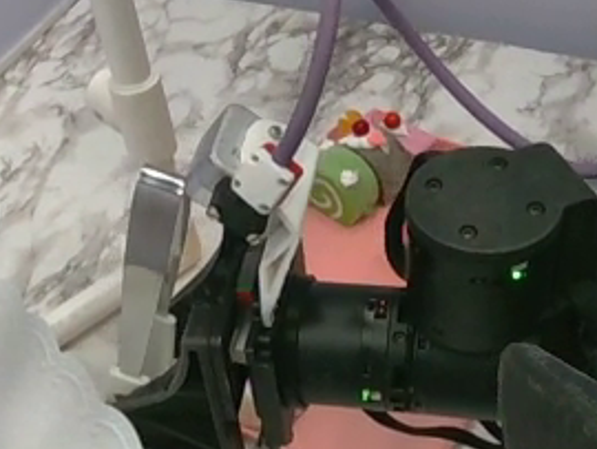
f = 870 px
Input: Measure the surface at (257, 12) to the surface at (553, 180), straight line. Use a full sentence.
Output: Going straight from the surface at (257, 12) to the surface at (553, 180) covers 25.0 inches.
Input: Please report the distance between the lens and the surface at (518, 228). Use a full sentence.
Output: Seen from the camera, the surface at (518, 228) lies at a depth of 12.2 inches.
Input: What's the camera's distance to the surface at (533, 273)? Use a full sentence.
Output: Seen from the camera, the surface at (533, 273) lies at a depth of 12.4 inches.
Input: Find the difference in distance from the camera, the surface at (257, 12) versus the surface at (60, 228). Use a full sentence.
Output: From the viewpoint, the surface at (257, 12) is farther than the surface at (60, 228) by approximately 7.5 inches.
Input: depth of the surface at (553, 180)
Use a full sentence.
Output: From where the picture was taken, the surface at (553, 180) is about 12.7 inches away.
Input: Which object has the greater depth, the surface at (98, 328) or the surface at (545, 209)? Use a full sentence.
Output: Between the surface at (98, 328) and the surface at (545, 209), the greater distance from the camera belongs to the surface at (98, 328).
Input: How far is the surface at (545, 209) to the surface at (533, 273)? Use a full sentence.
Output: As the crow flies, the surface at (545, 209) to the surface at (533, 273) is 0.9 inches.
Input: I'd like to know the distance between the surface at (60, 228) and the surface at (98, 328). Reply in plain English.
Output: Straight-line distance, the surface at (60, 228) to the surface at (98, 328): 4.7 inches.
